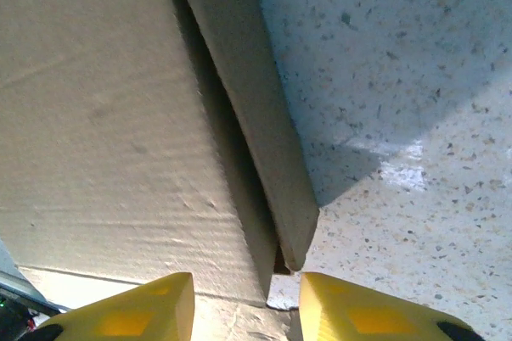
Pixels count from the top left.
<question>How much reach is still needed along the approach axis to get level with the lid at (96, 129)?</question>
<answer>In the gripper's forward direction, the gap from the tips to the lid at (96, 129) measures 5.1 cm.</answer>
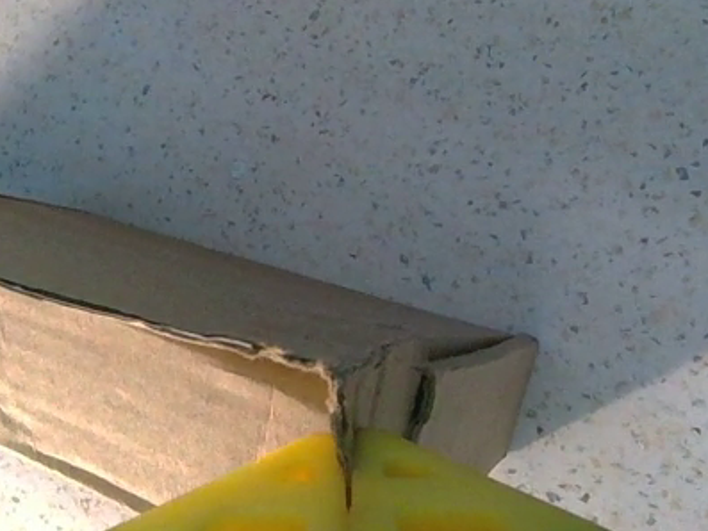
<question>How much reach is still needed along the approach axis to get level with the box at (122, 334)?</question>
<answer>In the gripper's forward direction, the gap from the tips to the box at (122, 334) measures 2.4 cm.</answer>
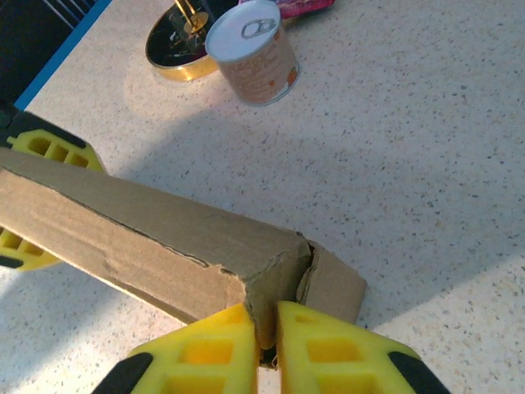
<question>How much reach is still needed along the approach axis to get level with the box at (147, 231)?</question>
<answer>In the gripper's forward direction, the gap from the tips to the box at (147, 231) measures 2.5 cm.</answer>
